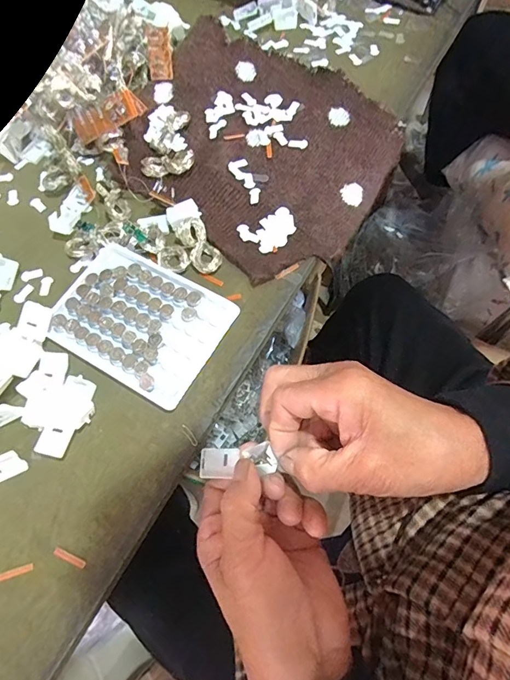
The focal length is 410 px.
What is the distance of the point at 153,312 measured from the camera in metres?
0.313

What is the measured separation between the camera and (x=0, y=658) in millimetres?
236

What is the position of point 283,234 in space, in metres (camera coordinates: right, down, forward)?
(0.024, -0.087, 0.336)

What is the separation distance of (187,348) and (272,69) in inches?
12.36

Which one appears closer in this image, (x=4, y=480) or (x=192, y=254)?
(x=4, y=480)

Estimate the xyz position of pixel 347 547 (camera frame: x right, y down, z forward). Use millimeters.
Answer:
(81, 182, 358)

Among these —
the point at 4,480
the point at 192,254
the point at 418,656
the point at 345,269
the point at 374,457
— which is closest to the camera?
the point at 374,457

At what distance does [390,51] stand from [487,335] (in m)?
0.617

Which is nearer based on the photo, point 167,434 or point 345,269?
point 167,434

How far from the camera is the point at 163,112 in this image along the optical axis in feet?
1.325

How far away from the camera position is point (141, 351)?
29.9 centimetres

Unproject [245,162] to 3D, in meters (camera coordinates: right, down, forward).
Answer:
(-0.009, -0.162, 0.371)

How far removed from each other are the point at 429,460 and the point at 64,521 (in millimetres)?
228

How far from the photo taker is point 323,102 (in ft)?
1.306

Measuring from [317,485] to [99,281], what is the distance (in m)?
0.226

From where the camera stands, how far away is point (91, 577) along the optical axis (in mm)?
250

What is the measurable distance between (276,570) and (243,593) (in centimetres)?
2.1

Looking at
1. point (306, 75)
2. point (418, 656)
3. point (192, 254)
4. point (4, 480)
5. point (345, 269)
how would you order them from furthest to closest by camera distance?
point (345, 269) → point (306, 75) → point (192, 254) → point (4, 480) → point (418, 656)

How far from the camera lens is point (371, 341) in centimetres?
51.7

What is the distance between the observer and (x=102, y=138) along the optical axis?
0.384m

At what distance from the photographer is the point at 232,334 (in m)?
0.308

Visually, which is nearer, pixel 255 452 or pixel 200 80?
pixel 255 452

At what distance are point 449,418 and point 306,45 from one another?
432 mm
